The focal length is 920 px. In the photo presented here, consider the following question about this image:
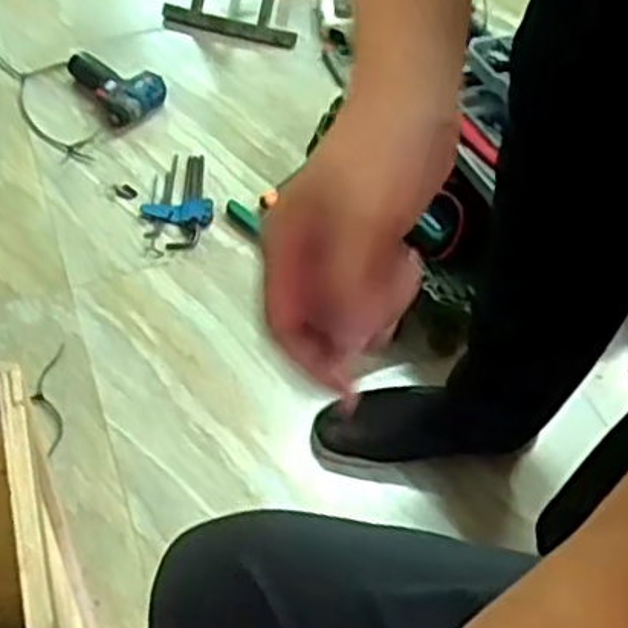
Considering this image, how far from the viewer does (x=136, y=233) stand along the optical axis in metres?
1.413

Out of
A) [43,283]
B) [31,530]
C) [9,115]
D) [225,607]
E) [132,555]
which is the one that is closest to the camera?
[225,607]

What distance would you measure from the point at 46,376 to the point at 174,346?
0.578 feet

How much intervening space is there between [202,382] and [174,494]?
0.557 feet

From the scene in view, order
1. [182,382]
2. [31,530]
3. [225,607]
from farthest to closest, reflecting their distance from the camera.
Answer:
[182,382] > [31,530] > [225,607]

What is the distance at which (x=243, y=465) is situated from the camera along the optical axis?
1152mm

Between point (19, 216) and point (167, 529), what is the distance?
2.008ft

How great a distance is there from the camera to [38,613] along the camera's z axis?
1.725 feet

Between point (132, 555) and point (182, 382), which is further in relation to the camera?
point (182, 382)

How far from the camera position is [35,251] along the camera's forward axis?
4.553ft

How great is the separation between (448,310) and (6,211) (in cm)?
73.1

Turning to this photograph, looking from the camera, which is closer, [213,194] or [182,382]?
[182,382]

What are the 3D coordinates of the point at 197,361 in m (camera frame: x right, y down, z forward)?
(-0.159, 0.065, 1.253)

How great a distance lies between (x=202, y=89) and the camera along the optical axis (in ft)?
5.559

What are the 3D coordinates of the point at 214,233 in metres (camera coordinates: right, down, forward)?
(-0.155, -0.126, 1.416)

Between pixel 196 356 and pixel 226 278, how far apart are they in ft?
0.450

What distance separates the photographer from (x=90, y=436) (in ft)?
3.818

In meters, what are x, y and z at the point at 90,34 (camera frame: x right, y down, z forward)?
(-0.454, -0.568, 1.820)

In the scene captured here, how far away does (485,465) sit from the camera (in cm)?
114.2

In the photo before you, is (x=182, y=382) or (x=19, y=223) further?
(x=19, y=223)

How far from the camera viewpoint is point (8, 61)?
1752 millimetres

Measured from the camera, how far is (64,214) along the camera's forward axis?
1.443m

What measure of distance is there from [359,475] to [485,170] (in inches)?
19.76
